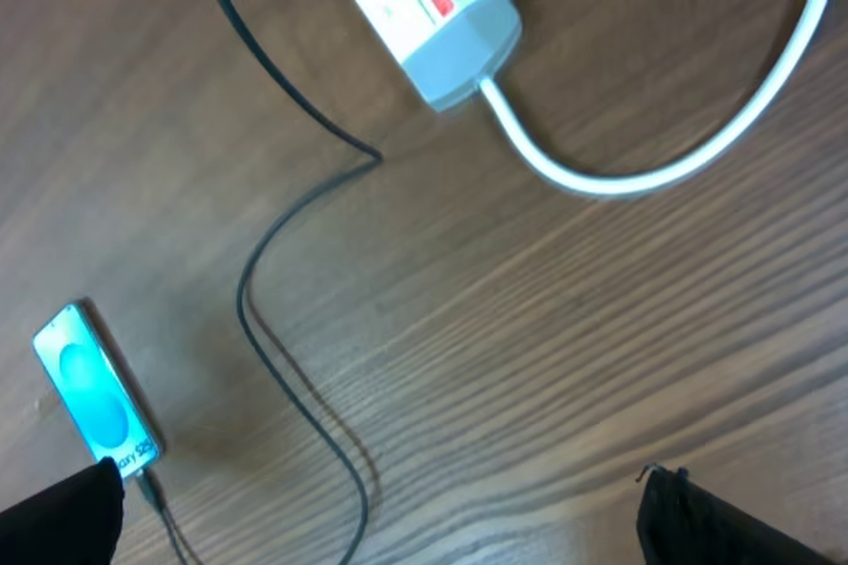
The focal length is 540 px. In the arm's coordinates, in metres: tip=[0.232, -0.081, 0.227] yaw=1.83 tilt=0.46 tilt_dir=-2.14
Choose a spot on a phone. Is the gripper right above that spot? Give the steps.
Phone: pixel (83, 371)
Where the gripper would land: (512, 322)
Gap right in the image ≈ -0.342 m
Gap up in the image ≈ -0.059 m
Image right, in the arm's axes = (cos(yaw), sin(yaw)) = (cos(1.83), sin(1.83)) = (-0.256, 0.967)
Image up, in the arm's axes = (-sin(yaw), cos(yaw)) = (-0.967, -0.256)
Move = gap right × image right + gap up × image up = -0.342 × (-0.256, 0.967) + (-0.059) × (-0.967, -0.256) = (0.145, -0.316) m
Goal = tip + move = (0.232, -0.081) + (0.145, -0.316) = (0.377, -0.397) m
Length of the move = √(0.145² + (-0.316)²) = 0.348 m
Lined up (within 0.02 m)? 0.348 ≥ 0.02, so no
